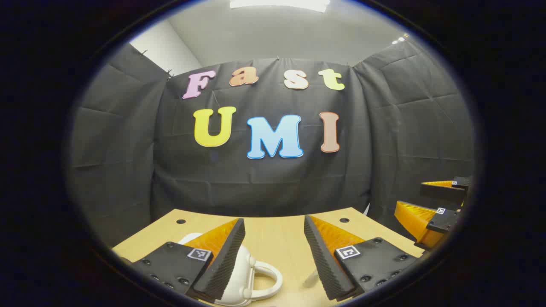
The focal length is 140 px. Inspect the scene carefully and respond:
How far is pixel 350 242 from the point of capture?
70 mm

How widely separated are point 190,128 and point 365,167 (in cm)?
108.4

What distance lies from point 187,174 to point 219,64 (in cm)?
86.8

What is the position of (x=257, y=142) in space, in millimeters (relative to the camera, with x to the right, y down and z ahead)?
(-83, -85, 693)

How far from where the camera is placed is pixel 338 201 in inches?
27.50

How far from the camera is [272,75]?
2.300ft

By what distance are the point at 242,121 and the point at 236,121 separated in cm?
3.6

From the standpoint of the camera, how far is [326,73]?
70.0 cm

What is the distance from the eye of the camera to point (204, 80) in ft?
2.269

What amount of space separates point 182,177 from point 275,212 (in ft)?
1.938

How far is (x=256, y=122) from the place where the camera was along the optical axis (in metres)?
0.694

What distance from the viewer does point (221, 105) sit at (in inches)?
27.22

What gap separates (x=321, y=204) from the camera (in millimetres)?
697

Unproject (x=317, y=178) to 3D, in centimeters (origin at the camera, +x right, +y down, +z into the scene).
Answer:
(23.9, 12.9, 69.9)
